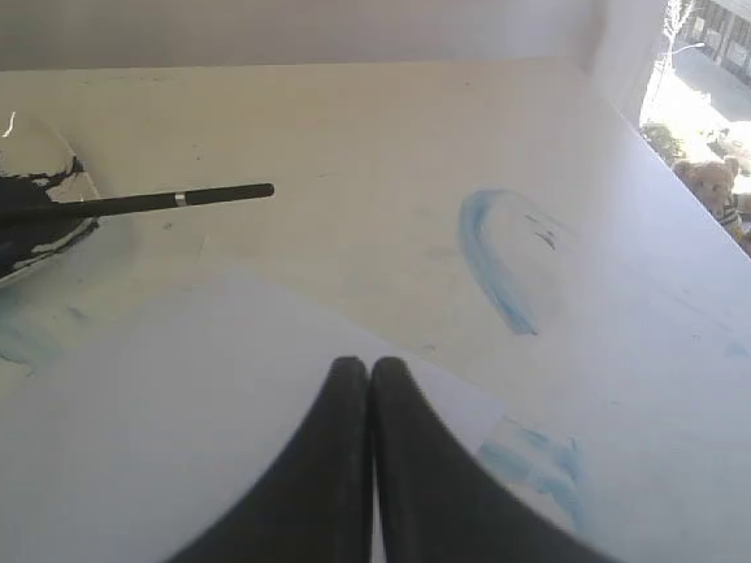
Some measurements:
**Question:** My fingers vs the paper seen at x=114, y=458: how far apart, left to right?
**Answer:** Should be 11.1 centimeters to the left.

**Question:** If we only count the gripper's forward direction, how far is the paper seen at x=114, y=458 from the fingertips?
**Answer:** About 14.2 centimeters, forward only.

